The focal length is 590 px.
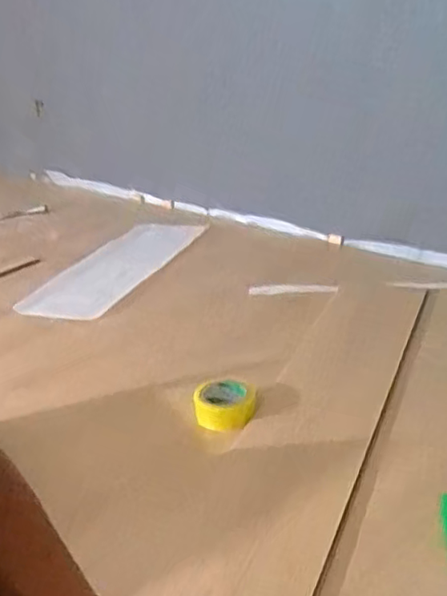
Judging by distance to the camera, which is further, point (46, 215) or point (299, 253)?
point (46, 215)

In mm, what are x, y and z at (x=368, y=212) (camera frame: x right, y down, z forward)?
(428, -237, 1807)

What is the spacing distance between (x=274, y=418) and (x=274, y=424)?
12 millimetres

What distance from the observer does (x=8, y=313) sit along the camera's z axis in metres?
1.759

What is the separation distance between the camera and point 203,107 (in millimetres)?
1661

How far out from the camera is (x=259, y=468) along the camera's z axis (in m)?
0.900

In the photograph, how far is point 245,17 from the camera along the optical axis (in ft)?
4.130

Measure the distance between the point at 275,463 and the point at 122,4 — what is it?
42.16 inches

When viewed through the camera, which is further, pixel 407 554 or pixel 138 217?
pixel 138 217

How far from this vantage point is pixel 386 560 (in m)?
0.697

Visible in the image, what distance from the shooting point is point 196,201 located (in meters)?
2.154

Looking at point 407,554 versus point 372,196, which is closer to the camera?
point 407,554

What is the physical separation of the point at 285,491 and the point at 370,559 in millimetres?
180

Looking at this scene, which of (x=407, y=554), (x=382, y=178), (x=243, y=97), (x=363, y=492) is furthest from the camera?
(x=382, y=178)

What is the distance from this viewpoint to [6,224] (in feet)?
7.847

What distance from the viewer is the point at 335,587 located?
2.207 feet

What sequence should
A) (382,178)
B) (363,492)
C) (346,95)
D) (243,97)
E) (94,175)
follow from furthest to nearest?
(94,175)
(382,178)
(243,97)
(346,95)
(363,492)

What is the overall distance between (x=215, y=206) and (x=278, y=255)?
0.339 m

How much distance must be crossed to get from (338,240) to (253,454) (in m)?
0.980

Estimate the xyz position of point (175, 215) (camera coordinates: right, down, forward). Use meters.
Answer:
(-0.173, -0.284, 2.256)

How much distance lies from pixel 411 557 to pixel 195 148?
1395mm

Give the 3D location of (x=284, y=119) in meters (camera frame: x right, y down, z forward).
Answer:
(0.149, -0.415, 1.526)

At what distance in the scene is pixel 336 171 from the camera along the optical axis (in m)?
1.720
